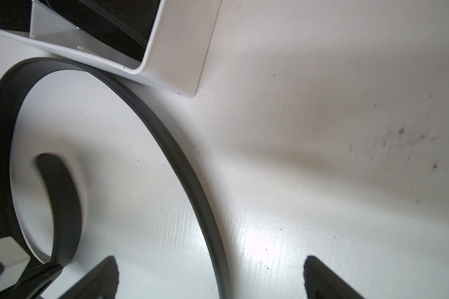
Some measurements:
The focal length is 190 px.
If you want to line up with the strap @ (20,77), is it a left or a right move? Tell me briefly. Left, as far as I can tell.
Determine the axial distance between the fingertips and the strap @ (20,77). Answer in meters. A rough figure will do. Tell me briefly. 0.22 m ahead.
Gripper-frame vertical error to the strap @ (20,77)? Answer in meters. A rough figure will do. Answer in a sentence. It's 0.07 m up in the gripper's frame.
